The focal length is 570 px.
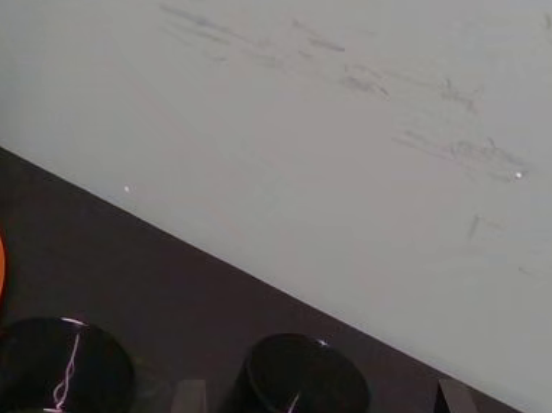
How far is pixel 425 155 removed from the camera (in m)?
0.387

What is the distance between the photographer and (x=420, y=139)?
38.4 cm

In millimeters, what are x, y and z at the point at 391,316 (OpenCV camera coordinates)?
(89, 85, 432)

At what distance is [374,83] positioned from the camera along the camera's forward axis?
1.255ft

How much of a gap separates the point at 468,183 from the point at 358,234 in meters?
0.087

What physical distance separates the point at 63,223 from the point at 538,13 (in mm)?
351

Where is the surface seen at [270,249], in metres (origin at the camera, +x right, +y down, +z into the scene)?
(-0.004, 0.034, 0.448)

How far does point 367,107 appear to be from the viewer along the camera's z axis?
390mm

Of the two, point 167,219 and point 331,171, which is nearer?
point 331,171

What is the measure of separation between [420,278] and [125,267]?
0.213 meters

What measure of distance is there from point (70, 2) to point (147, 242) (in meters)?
0.192

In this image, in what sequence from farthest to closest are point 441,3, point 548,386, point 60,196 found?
point 60,196
point 548,386
point 441,3

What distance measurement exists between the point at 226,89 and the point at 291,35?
0.063 meters

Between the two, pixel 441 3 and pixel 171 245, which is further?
pixel 171 245

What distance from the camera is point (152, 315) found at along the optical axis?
369 millimetres

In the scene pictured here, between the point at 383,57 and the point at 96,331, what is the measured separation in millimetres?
245

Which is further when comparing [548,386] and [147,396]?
[548,386]

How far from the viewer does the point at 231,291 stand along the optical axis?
421mm

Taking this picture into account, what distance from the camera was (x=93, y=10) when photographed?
439mm

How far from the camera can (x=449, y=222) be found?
15.56 inches

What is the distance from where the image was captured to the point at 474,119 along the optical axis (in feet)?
1.208

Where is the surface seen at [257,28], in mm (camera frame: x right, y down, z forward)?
(-13, -123, 398)

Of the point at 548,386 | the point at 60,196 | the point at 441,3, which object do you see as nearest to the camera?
the point at 441,3
